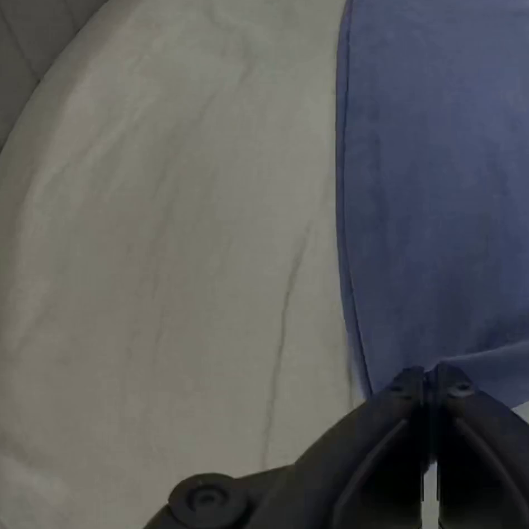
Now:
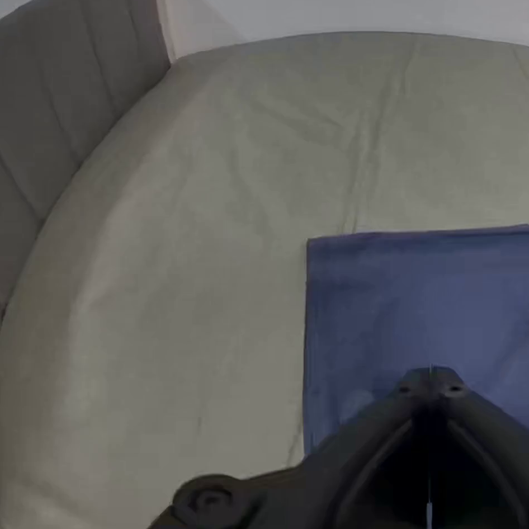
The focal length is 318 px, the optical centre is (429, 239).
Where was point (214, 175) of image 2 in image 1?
[188, 27]
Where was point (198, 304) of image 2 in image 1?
[166, 144]
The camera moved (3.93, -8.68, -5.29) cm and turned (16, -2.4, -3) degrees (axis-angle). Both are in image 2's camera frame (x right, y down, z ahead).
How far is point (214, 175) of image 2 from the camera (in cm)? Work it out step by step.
In image 1: (188, 27)
Lens distortion: too large to triangulate
Depth by eye ~ 34.8 cm
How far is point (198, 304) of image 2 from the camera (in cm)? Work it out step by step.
In image 1: (166, 144)
Lens distortion: too large to triangulate
Depth by eye ~ 24.3 cm
